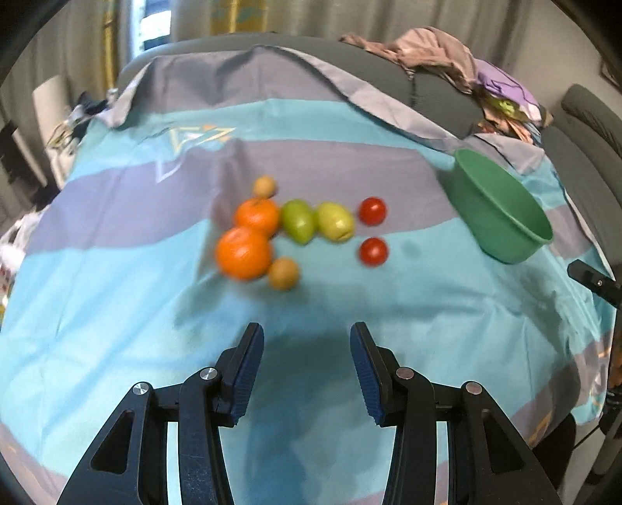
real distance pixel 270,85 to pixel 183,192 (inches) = 14.2
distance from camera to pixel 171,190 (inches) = 9.8
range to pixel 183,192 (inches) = 9.6
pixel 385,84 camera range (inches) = 17.8
